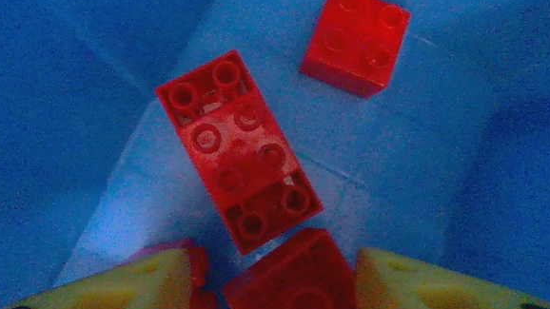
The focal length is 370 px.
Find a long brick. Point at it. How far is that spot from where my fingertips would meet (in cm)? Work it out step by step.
Where the fingertips would meet: pixel (272, 267), depth ≈ 9.3 cm
Long brick: pixel (239, 149), depth ≈ 12.1 cm
Ahead = object depth - fingertip depth = 12.1 - 9.3 = 2.8 cm
Right of the fingertips ≈ -1.0 cm
Down from the fingertips ≈ -2.8 cm
Total distance = √(ahead² + right² + down²) = √(2.8² + (-1.0)² + (-2.8)²) = 4.1 cm
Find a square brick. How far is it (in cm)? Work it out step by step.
Location: (356, 38)
Opposite edges: (316, 26), (397, 57)
Size in the image = √((397 - 316)² + (57 - 26)²) = 87 px
Physical size ≈ 3.1 cm
Distance from the camera = focal length · physical size / size in the image = 370 · 3.1 / 87 = 13.2 cm
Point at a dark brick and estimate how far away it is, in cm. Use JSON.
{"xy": [294, 301], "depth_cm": 9.7}
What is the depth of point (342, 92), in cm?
15.2
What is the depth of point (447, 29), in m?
0.141
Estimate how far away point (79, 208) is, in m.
0.125
